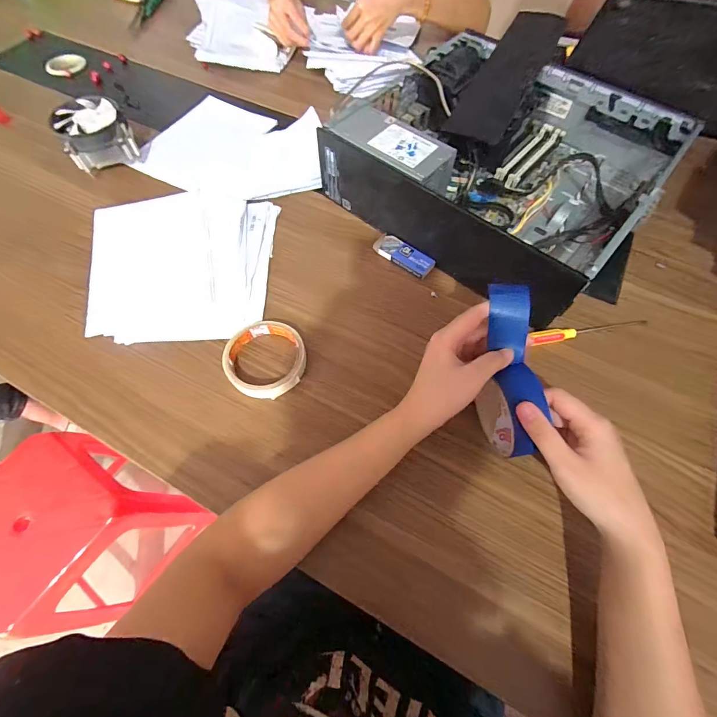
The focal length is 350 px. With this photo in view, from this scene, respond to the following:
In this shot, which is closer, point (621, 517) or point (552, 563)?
point (621, 517)

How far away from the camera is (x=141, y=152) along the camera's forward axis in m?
0.56

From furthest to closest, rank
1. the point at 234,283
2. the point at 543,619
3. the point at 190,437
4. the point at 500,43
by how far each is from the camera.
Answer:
the point at 500,43
the point at 234,283
the point at 190,437
the point at 543,619

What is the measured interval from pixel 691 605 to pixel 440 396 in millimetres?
292

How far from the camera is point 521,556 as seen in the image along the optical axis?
322 millimetres

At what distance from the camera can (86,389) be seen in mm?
389

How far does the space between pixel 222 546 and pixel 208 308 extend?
0.27 meters

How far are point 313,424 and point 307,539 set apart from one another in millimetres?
115

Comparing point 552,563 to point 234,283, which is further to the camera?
point 234,283

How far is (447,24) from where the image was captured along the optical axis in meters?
0.73

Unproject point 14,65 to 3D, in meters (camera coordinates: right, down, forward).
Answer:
(-0.705, -0.599, 0.710)

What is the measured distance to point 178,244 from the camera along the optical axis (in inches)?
18.12

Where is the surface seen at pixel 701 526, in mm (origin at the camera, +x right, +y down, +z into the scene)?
(317, 155, 325)

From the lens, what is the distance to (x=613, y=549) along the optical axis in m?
0.26

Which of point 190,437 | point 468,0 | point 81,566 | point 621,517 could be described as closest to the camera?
point 621,517

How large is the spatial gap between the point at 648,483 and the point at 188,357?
0.51 metres

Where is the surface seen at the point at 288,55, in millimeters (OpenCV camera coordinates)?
(-140, -602, 689)

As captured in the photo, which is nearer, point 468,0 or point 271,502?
point 271,502

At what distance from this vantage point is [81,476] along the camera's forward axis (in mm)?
649

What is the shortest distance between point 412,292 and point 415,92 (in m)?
0.34

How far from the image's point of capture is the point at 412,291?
44.5 cm

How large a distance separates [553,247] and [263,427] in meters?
0.44

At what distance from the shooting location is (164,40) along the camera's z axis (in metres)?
0.74
